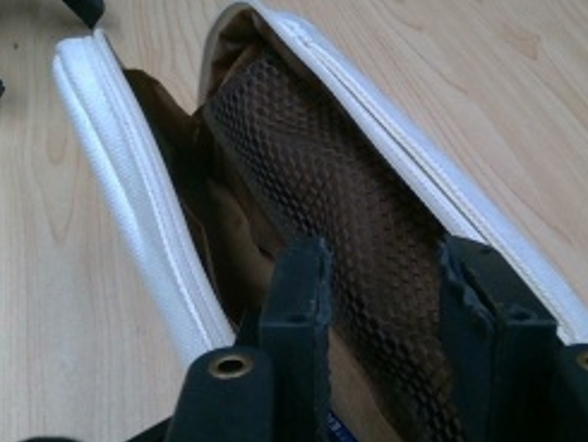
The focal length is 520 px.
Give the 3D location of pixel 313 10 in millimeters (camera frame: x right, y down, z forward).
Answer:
(14, -140, 355)

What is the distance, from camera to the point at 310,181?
17.1cm

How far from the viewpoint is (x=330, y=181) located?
0.546 feet

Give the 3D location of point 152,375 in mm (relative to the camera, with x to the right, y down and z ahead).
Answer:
(-54, 60, 205)

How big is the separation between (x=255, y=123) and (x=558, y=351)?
0.138 meters

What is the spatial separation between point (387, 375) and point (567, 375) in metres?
0.088

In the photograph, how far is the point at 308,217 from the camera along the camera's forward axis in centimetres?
17.4

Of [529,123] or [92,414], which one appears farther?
[529,123]

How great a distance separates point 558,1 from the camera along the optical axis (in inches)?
14.70

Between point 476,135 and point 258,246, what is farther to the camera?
point 476,135

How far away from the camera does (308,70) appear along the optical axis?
6.49 inches

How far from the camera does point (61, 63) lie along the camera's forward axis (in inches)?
6.30

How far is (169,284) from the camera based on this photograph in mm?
115

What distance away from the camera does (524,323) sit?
0.224 ft

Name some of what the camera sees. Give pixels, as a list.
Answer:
- dark mesh pocket [339,195]

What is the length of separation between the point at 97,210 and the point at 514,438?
0.726ft

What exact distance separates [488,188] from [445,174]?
14.2 centimetres

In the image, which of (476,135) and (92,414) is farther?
(476,135)
